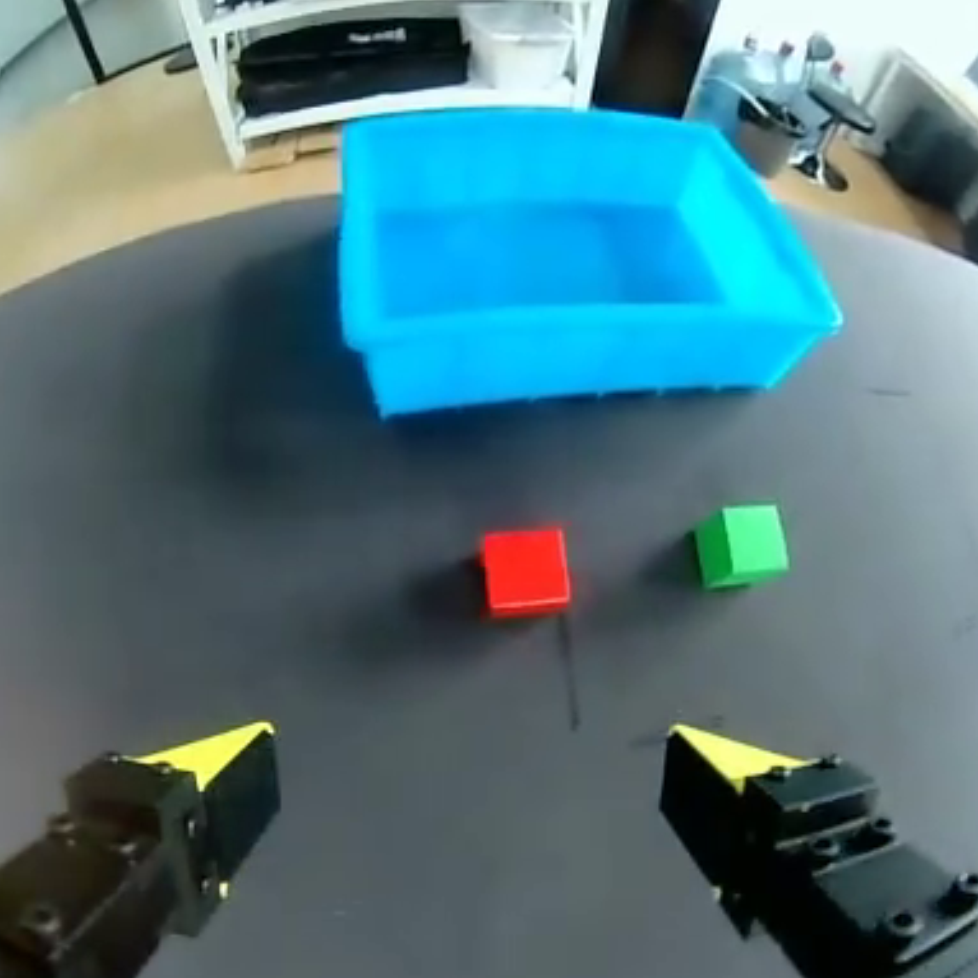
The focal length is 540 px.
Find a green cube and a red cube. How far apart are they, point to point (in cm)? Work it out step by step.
Green cube: pixel (739, 545), depth ≈ 20.4 cm
Red cube: pixel (522, 568), depth ≈ 20.2 cm
Difference across the image ≈ 9.3 cm
Depth difference = 20.4 − 20.2 = 0.2 cm
Total distance = √(difference across the image² + depth difference²) = √(9.3² + 0.2²) = 9.3 cm
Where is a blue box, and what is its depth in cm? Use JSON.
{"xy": [586, 371], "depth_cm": 23.0}
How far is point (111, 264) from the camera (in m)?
0.290
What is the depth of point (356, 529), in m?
0.234
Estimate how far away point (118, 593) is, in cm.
22.1
